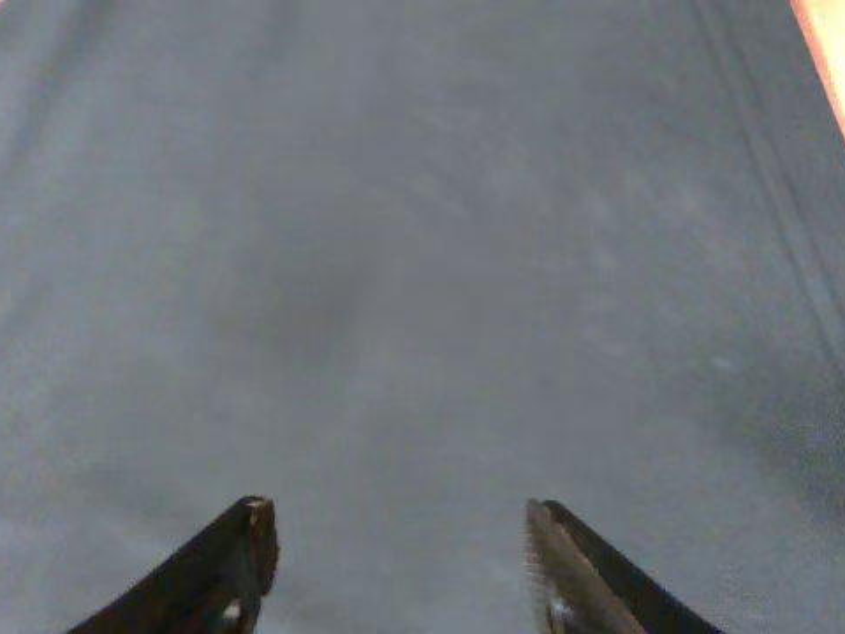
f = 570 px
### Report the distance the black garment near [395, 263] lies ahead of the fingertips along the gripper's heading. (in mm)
About 108 mm.

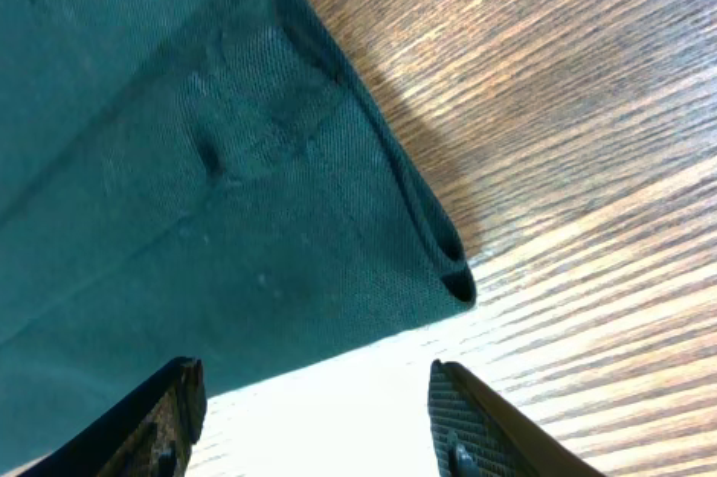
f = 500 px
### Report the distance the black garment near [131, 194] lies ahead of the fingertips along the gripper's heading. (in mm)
About 70 mm.

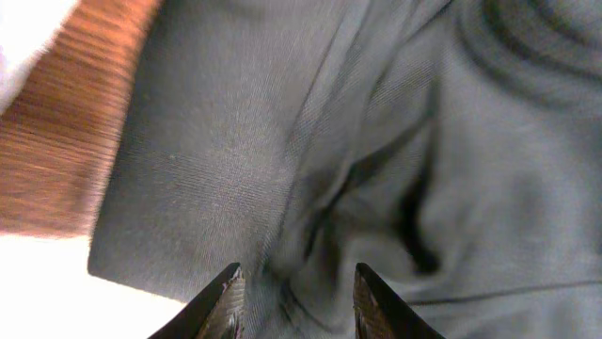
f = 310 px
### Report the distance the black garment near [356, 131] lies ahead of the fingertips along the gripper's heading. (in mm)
About 60 mm.

